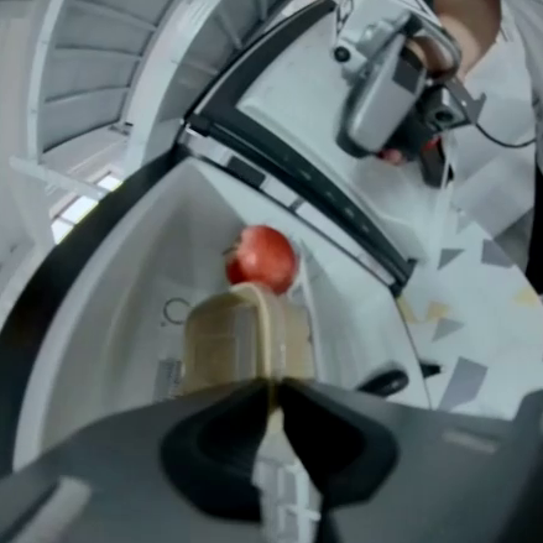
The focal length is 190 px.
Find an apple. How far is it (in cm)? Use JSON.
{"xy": [260, 259], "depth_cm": 17.8}
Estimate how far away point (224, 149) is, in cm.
16.8
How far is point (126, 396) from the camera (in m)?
0.18
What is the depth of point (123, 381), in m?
0.18
